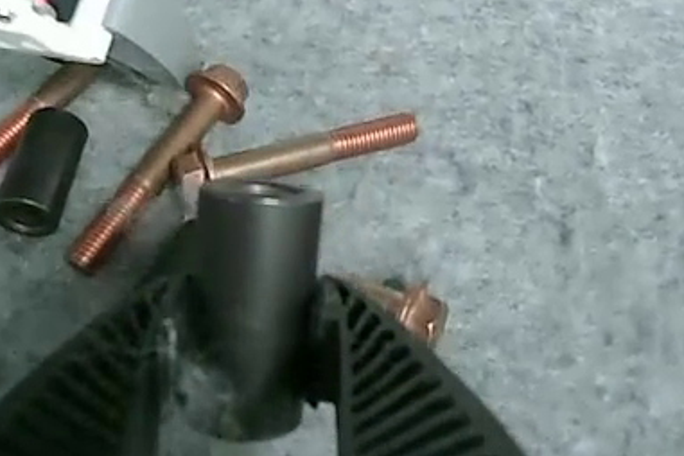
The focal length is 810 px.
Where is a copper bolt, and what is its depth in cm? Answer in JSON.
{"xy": [218, 88], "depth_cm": 24.4}
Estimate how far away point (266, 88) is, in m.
0.263
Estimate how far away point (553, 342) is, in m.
0.206
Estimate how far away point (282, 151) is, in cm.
23.5
